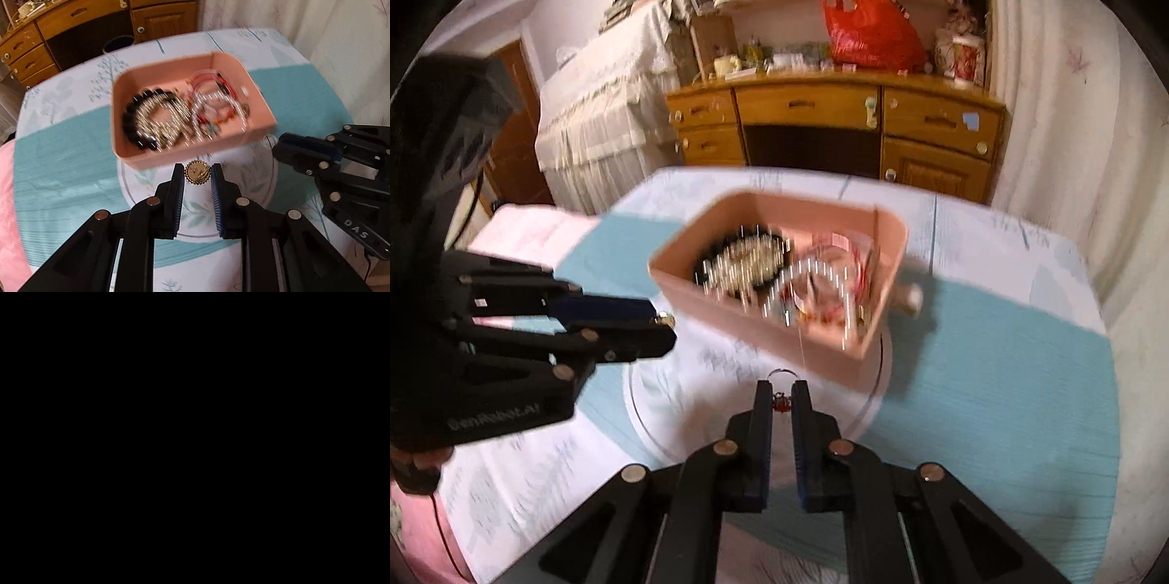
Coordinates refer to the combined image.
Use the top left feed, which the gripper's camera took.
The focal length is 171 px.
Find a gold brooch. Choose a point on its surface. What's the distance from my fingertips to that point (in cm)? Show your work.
Where the fingertips would meet: at (194, 171), depth ≈ 13.1 cm
Gold brooch: at (197, 175), depth ≈ 12.3 cm
Forward = object depth - fingertip depth = 12.3 - 13.1 = -0.8 cm
Right of the fingertips ≈ 0.2 cm
Down from the fingertips ≈ 0.2 cm
Distance = √(forward² + right² + down²) = √((-0.8)² + 0.2² + 0.2²) = 0.8 cm
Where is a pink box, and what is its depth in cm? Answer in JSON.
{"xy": [151, 157], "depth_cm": 16.0}
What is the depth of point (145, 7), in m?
0.657
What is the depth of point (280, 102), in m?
0.252
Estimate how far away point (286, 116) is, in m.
0.240
